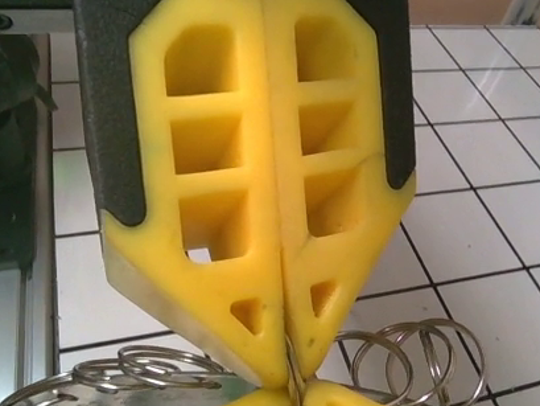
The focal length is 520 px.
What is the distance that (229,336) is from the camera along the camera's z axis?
7.8 centimetres

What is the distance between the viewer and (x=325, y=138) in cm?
9.0

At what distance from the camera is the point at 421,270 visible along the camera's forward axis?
449mm

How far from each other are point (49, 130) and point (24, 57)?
0.134 m

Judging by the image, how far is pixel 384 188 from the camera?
0.085m

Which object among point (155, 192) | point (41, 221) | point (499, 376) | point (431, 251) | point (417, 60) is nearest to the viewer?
point (155, 192)

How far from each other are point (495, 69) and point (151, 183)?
721 millimetres

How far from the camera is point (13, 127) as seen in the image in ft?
1.340

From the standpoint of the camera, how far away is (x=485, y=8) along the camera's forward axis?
0.836 meters

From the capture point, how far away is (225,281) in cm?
7.7

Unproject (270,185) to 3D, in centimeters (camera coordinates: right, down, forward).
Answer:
(0.0, -0.3, 7.9)

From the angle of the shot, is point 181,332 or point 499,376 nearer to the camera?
point 181,332

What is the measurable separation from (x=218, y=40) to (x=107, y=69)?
1.7 cm

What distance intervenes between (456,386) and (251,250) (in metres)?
0.359

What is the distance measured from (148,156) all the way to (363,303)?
0.368m

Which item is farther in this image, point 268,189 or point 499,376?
point 499,376

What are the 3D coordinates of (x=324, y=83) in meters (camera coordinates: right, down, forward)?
(0.008, -0.018, 0.081)

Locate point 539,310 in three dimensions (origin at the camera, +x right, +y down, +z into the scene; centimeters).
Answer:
(23.3, 9.2, 43.9)

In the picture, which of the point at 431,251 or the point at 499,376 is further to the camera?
the point at 431,251

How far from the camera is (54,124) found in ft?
1.639

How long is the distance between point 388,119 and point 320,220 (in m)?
0.022

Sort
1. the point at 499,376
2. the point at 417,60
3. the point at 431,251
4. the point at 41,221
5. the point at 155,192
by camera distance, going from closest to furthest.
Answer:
the point at 155,192 → the point at 499,376 → the point at 41,221 → the point at 431,251 → the point at 417,60

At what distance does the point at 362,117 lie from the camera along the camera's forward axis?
0.084m
